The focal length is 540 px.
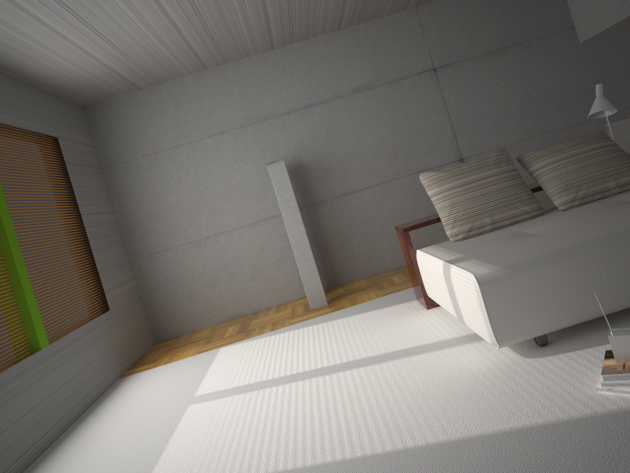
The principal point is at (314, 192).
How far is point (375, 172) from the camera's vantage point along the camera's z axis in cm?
699

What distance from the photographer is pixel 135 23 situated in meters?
4.87

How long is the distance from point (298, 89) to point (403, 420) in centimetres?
498

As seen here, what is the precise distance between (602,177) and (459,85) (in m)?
3.10

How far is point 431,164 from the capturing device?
7.01 metres

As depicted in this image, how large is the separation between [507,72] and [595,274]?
15.1ft

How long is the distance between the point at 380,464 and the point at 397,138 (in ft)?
16.6

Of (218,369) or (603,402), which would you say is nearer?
(603,402)

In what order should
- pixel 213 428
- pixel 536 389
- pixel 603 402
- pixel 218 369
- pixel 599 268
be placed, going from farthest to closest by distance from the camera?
pixel 218 369 > pixel 213 428 > pixel 599 268 > pixel 536 389 > pixel 603 402

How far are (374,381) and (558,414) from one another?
4.07 feet

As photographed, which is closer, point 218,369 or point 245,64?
point 218,369

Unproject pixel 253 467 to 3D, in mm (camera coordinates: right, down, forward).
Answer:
(-304, 1358, 2697)

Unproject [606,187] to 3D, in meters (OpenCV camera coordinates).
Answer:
(2.25, -0.04, 4.19)

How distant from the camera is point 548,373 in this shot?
2.73 metres

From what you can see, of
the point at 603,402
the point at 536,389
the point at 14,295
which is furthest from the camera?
the point at 14,295

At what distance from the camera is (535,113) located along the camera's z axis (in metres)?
7.05

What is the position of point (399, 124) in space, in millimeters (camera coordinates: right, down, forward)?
(1090, -878, 7007)

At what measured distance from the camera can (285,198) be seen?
6.01m

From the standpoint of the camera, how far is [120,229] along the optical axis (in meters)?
6.91

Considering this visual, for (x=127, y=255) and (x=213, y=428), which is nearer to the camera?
(x=213, y=428)

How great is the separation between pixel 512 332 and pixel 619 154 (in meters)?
2.19

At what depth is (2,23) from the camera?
13.6 ft

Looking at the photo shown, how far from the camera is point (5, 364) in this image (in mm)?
4165
